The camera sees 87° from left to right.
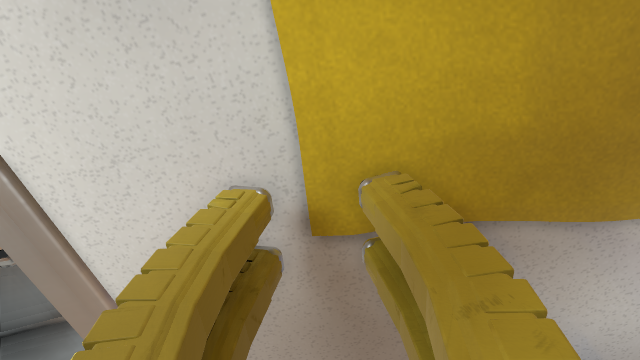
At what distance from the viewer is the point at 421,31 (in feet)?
0.476

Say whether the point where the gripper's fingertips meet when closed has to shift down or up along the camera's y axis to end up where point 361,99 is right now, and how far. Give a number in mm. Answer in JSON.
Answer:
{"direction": "up", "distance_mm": 59}

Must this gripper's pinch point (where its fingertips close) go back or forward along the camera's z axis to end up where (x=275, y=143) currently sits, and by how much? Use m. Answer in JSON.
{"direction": "forward", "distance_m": 0.026}

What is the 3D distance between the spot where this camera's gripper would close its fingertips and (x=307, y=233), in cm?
5.1

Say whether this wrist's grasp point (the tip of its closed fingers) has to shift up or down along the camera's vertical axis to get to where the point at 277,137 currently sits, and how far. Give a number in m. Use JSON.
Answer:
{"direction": "up", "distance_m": 0.043}

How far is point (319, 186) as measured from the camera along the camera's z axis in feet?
0.575

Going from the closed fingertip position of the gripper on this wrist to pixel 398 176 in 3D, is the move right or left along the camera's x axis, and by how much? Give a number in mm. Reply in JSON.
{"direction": "right", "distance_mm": 31}

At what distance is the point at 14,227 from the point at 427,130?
0.230 m

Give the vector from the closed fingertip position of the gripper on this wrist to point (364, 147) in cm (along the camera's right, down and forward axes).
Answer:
(2.2, -3.8, 2.3)

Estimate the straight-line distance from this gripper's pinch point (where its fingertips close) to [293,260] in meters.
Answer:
0.065

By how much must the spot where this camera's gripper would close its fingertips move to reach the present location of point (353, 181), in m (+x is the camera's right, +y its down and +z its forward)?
(0.018, -0.021, 0.030)

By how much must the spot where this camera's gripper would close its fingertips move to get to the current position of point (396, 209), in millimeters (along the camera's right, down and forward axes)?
(26, -12, -32)

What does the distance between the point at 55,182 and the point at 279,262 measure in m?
0.132

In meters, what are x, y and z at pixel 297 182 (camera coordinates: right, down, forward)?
(-0.012, 0.001, 0.180)

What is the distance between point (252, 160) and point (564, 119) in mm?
152

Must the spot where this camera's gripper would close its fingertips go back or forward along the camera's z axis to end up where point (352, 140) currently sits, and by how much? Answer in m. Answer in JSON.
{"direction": "forward", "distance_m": 0.021}

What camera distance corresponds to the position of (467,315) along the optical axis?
0.236ft

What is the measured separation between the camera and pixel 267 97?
0.161m

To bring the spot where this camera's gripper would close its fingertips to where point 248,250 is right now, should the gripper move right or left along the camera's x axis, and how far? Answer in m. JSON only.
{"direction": "left", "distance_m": 0.025}

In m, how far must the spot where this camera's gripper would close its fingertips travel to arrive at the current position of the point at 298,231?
0.051
